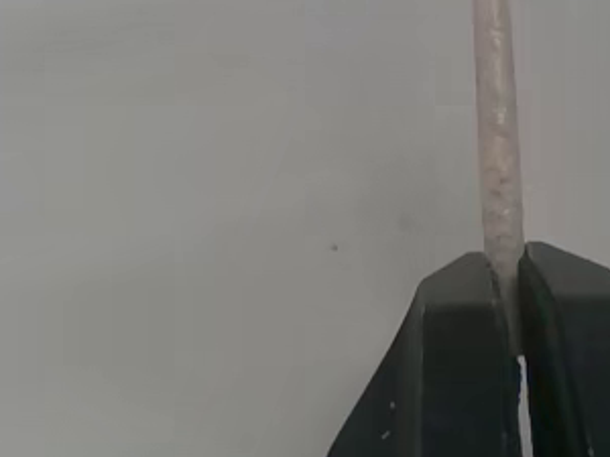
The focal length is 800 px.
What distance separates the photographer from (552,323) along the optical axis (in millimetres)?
72

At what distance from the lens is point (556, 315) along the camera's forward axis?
0.238 ft

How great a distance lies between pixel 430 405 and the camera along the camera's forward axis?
6.6 cm

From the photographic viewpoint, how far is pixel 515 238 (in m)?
0.10

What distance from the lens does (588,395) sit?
0.210ft

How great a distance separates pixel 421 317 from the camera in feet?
0.25

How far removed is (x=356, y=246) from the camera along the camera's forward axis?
13.1 cm

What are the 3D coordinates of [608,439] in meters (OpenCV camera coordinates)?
(0.024, 0.017, 0.061)

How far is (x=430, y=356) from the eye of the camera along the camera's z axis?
7.0 cm

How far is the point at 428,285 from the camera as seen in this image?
0.273 ft
